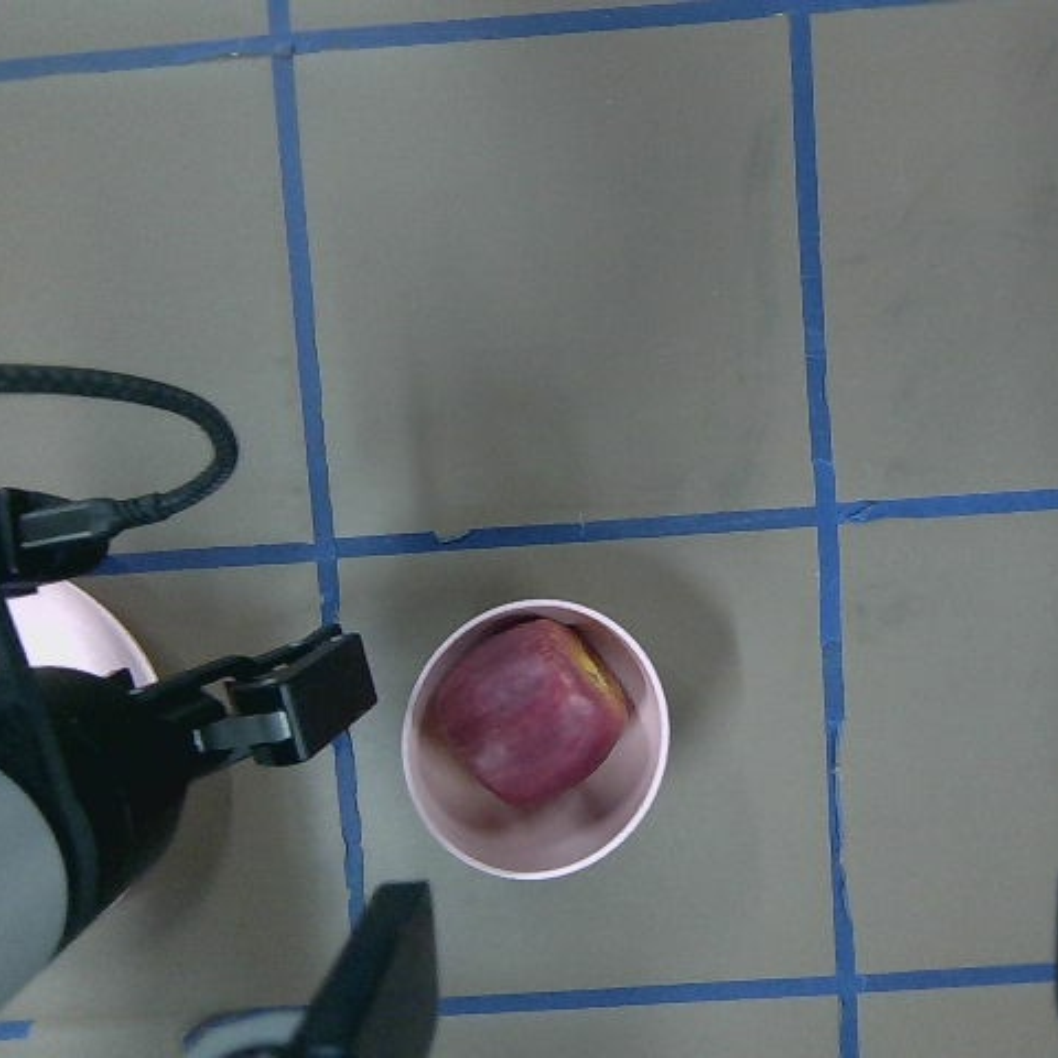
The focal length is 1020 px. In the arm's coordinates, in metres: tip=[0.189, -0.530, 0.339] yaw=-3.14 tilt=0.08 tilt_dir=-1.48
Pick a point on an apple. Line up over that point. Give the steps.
Apple: pixel (530, 710)
Where the gripper would land: (700, 632)
Error right in the image ≈ -0.074 m
Error up in the image ≈ -0.025 m
Image right, in the arm's axes = (cos(yaw), sin(yaw)) = (cos(-3.14), sin(-3.14)) = (-1.000, -0.002)
Image up, in the arm's axes = (-sin(yaw), cos(yaw)) = (0.002, -1.000)
Move = error right × image right + error up × image up = -0.074 × (-1.000, -0.002) + (-0.025) × (0.002, -1.000) = (0.074, 0.025) m
Goal = tip + move = (0.189, -0.530) + (0.074, 0.025) = (0.263, -0.505) m
Length of the move = √(0.074² + 0.025²) = 0.078 m
Lined up before moving (within 0.02 m)? 0.078 ≥ 0.02, so no
